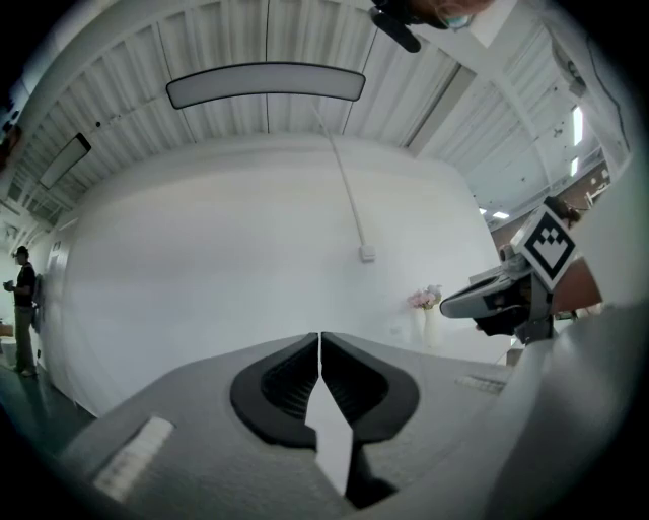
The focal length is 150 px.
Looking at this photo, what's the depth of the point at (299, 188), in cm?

Around 100.8cm

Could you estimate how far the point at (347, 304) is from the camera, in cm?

Around 80.7cm

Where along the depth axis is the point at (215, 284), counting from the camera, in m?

Around 0.725m

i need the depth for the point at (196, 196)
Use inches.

Around 34.3in

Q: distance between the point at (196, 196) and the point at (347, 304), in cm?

Around 124.8cm

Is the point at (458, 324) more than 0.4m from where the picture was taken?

Yep

